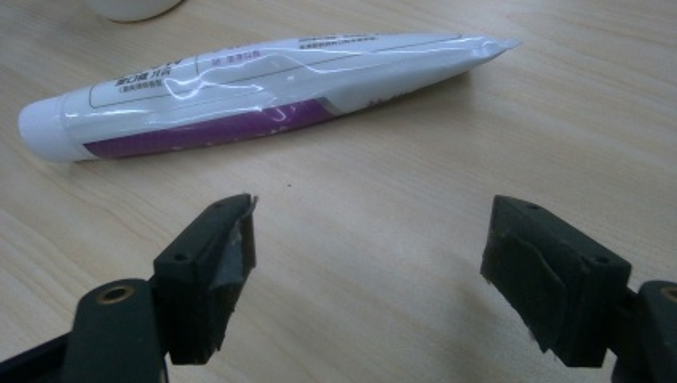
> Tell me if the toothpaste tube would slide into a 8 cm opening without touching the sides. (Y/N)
Y.
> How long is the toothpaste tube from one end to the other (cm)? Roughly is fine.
20 cm end to end.
